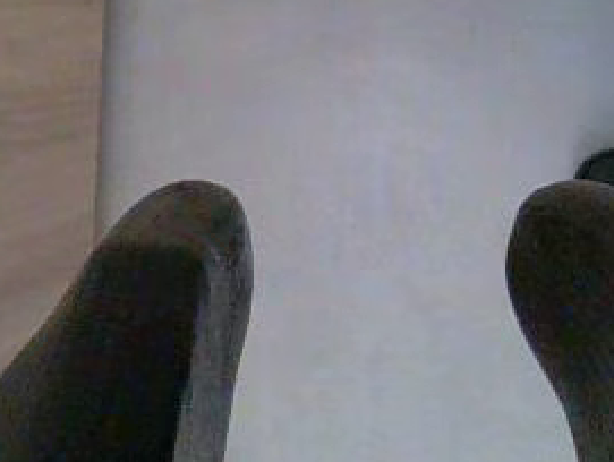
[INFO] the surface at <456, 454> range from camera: 727 millimeters
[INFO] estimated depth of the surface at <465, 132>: 668 millimeters
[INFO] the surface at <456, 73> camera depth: 659 millimeters
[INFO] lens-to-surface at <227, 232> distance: 88 millimeters
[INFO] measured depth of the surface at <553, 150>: 655 millimeters
